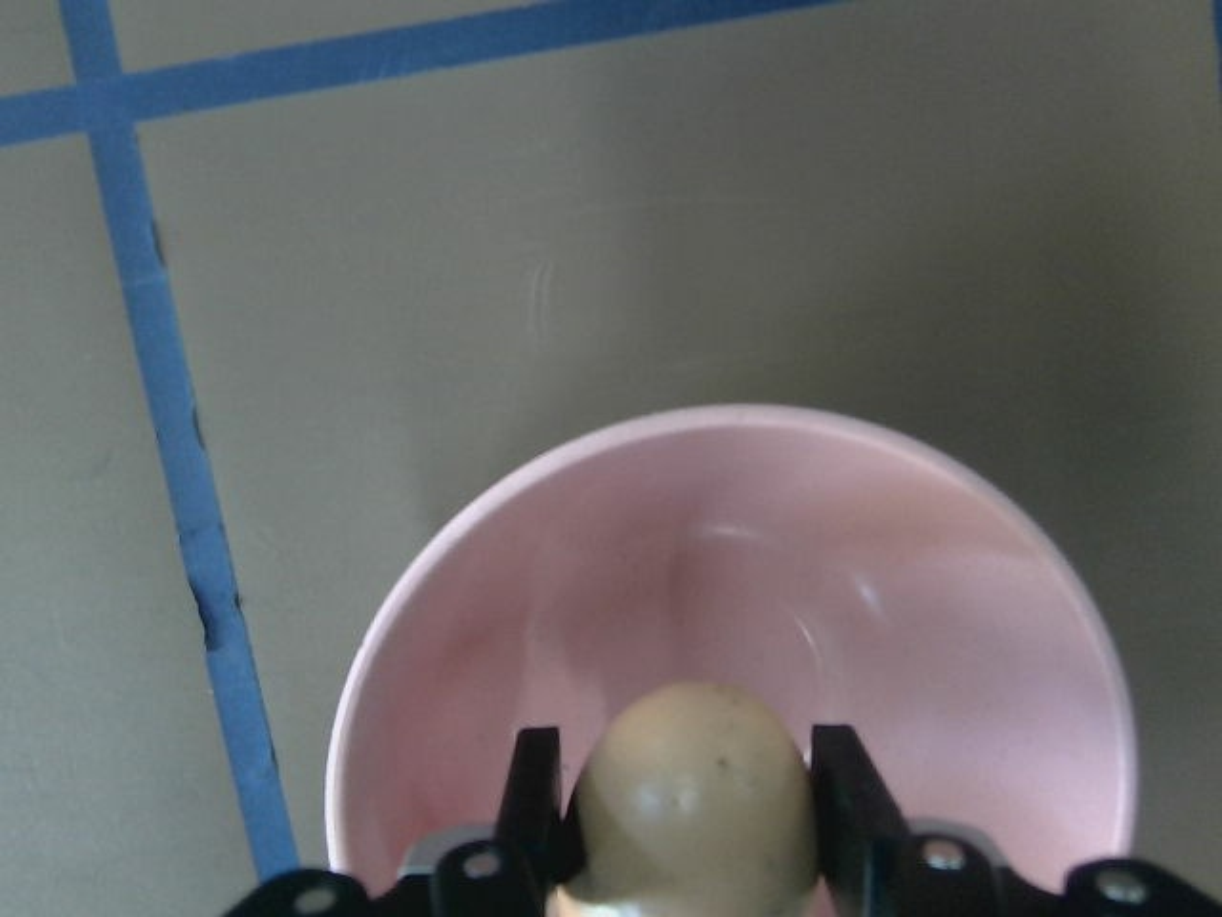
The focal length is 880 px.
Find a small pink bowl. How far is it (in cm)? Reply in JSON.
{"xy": [808, 558], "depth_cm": 18.4}
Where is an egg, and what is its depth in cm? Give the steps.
Position in the image: (694, 803)
Edges: (573, 799), (812, 799)
Size in the image = 812 - 573 = 239 px
True size: about 3.9 cm
Distance from the camera = focal length * true size / size in the image = 880 * 3.9 / 239 = 14.4 cm
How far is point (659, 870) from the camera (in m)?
0.13
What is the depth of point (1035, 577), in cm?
14.8
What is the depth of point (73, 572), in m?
0.19
